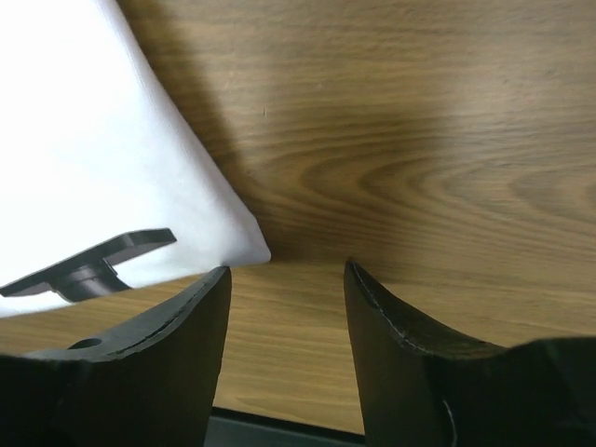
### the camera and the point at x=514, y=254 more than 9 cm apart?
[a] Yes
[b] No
[a] Yes

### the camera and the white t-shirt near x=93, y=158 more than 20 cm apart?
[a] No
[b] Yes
[a] No

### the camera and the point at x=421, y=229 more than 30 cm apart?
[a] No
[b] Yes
[a] No

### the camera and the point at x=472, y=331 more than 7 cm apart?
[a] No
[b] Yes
[b] Yes

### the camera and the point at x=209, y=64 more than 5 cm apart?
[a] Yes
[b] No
[a] Yes

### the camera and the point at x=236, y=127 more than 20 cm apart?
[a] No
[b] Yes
[a] No

